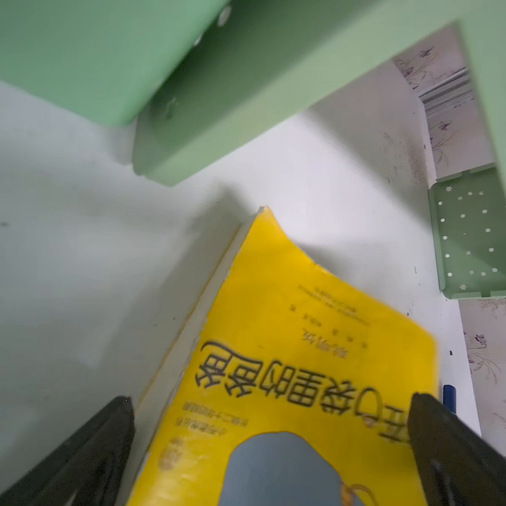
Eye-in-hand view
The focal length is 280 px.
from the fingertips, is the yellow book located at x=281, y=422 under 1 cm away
no
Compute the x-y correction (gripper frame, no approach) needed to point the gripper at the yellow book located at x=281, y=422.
0.4 cm to the right and 2.7 cm down
